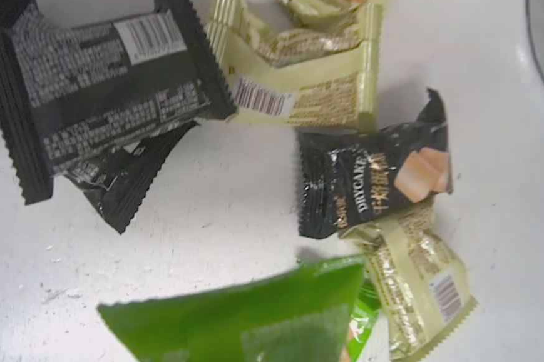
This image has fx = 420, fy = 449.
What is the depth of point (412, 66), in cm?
23.0
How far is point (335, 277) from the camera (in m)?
0.10
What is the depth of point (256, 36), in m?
0.18
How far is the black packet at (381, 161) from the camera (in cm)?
19.8
